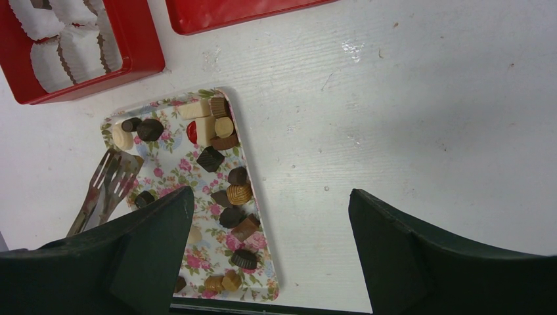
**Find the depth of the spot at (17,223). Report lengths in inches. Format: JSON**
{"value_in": 22.3}

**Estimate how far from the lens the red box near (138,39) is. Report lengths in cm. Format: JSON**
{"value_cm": 31.7}

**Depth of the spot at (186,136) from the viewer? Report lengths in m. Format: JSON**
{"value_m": 0.374}

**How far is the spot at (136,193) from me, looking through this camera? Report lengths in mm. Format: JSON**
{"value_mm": 432}

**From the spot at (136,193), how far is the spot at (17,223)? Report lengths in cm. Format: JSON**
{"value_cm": 34.3}

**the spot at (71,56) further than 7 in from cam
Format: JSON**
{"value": true}

